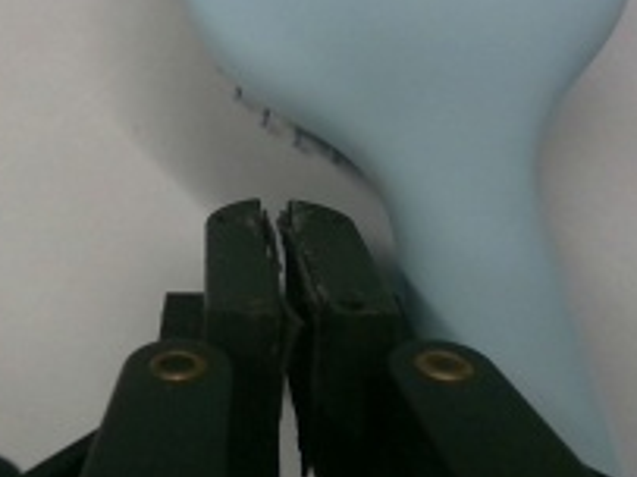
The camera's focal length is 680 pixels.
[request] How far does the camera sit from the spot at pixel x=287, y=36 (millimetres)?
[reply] 100 mm
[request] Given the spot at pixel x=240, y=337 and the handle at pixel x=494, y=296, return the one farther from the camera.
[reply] The handle at pixel x=494, y=296
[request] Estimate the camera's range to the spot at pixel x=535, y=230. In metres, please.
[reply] 0.101 m
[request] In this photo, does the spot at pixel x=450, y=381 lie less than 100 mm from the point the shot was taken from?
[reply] Yes
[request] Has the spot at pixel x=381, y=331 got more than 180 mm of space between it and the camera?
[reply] No
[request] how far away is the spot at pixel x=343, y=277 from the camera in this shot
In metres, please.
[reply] 0.079 m
